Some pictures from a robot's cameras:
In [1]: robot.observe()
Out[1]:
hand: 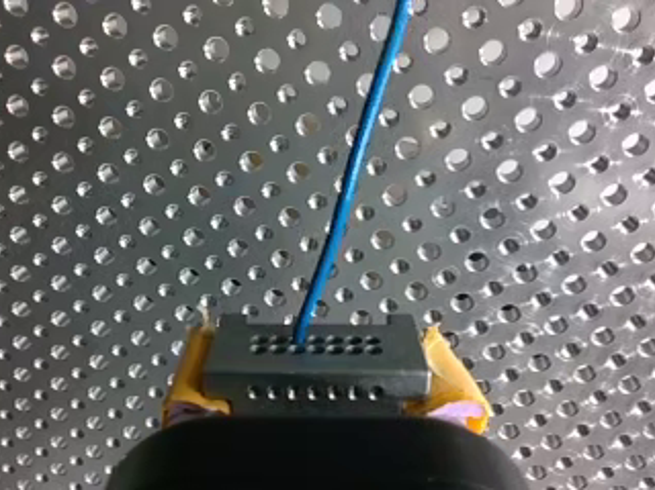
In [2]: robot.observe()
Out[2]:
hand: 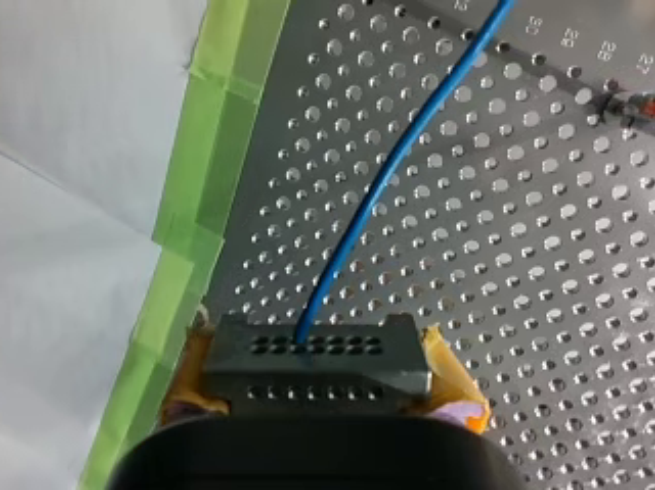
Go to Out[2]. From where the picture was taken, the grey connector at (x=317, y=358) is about 116 mm away.
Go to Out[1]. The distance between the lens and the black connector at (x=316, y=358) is 116 mm.
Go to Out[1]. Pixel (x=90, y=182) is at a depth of 264 mm.
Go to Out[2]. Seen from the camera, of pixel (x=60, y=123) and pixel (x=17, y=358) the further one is pixel (x=17, y=358).
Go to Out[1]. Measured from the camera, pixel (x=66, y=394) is 314 mm away.
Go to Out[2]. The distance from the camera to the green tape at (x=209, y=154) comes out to 404 mm.
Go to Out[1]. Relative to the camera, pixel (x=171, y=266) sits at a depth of 277 mm.
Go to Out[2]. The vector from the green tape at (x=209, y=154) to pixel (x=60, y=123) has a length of 116 mm.
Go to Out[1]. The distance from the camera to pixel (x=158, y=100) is 247 mm.
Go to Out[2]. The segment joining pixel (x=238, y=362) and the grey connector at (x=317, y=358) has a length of 15 mm.
